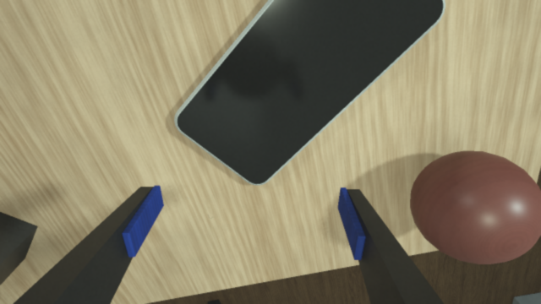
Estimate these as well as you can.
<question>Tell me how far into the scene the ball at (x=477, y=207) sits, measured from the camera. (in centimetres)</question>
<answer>14.8 centimeters</answer>
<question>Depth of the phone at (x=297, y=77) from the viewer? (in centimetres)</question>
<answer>16.3 centimeters</answer>
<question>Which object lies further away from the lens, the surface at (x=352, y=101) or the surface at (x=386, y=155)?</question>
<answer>The surface at (x=386, y=155)</answer>
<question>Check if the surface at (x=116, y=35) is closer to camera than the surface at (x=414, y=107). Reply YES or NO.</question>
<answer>YES</answer>
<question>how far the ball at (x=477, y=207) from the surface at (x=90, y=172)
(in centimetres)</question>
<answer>23.1 centimeters</answer>
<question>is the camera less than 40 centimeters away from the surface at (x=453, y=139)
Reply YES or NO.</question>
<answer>YES</answer>
